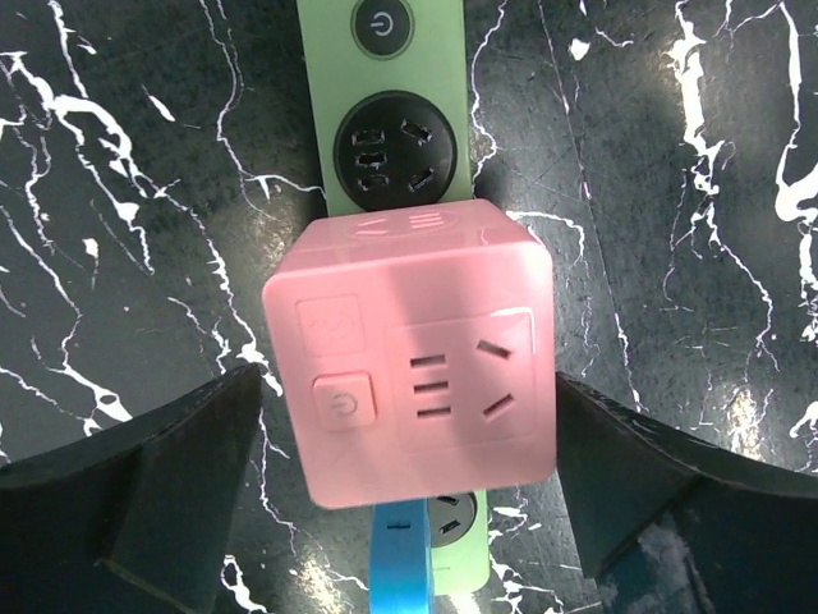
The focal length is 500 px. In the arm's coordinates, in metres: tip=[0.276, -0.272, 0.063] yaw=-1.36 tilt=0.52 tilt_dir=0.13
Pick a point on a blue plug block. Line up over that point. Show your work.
Blue plug block: pixel (401, 589)
Spot straight below the gripper: (404, 376)
Error right in the image ≈ -0.001 m
Error up in the image ≈ -0.048 m
Image right, in the arm's axes = (cos(yaw), sin(yaw)) = (cos(-1.36), sin(-1.36)) = (0.209, -0.978)
Image up, in the arm's axes = (-sin(yaw), cos(yaw)) = (0.978, 0.209)
Move = error right × image right + error up × image up = -0.001 × (0.209, -0.978) + (-0.048) × (0.978, 0.209) = (-0.047, -0.009) m
Target = tip + move = (0.276, -0.272) + (-0.047, -0.009) = (0.229, -0.281) m
Distance to move = √((-0.047)² + (-0.009)²) = 0.048 m
Lined up to begin with (within 0.02 m)? 0.048 ≥ 0.02, so no
